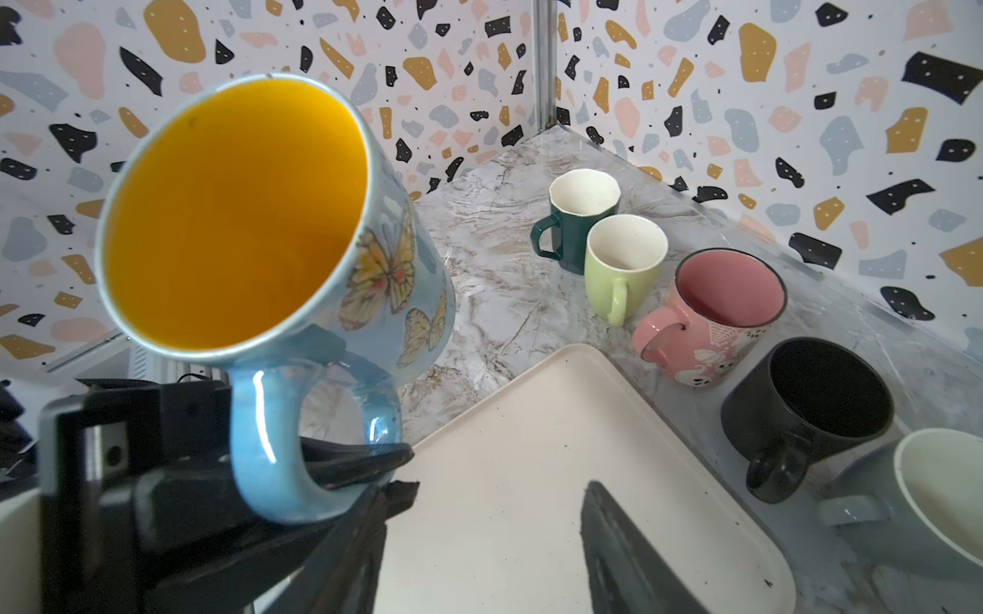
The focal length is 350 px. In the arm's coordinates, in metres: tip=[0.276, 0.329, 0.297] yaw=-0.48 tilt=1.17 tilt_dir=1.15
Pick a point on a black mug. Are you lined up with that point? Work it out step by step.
Black mug: pixel (810, 403)
Spot straight below the gripper: (526, 576)
Gap right in the picture ≈ 0.276 m
Gap up in the picture ≈ 0.113 m
Picture right, in the arm's axes = (cos(yaw), sin(yaw)) = (cos(-0.48), sin(-0.48)) = (0.887, -0.462)
Picture up, in the arm's axes = (-sin(yaw), cos(yaw)) = (0.462, 0.887)
Move = gap right × picture right + gap up × picture up = 0.276 × (0.887, -0.462) + 0.113 × (0.462, 0.887) = (0.297, -0.027) m
Target = tip + move = (0.276, 0.329) + (0.297, -0.027) = (0.573, 0.302) m
Length of the move = √(0.297² + (-0.027)²) = 0.298 m
Lined up (within 0.02 m)? 0.298 ≥ 0.02, so no
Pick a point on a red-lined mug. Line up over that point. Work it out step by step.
Red-lined mug: pixel (728, 297)
Spot straight below the gripper: (526, 576)
Gap right in the picture ≈ 0.226 m
Gap up in the picture ≈ 0.202 m
Picture right, in the arm's axes = (cos(yaw), sin(yaw)) = (cos(-0.48), sin(-0.48)) = (0.887, -0.462)
Picture up, in the arm's axes = (-sin(yaw), cos(yaw)) = (0.462, 0.887)
Move = gap right × picture right + gap up × picture up = 0.226 × (0.887, -0.462) + 0.202 × (0.462, 0.887) = (0.294, 0.075) m
Target = tip + move = (0.276, 0.329) + (0.294, 0.075) = (0.570, 0.404) m
Length of the move = √(0.294² + 0.075²) = 0.303 m
Lined up already (within 0.02 m)? 0.303 ≥ 0.02, so no
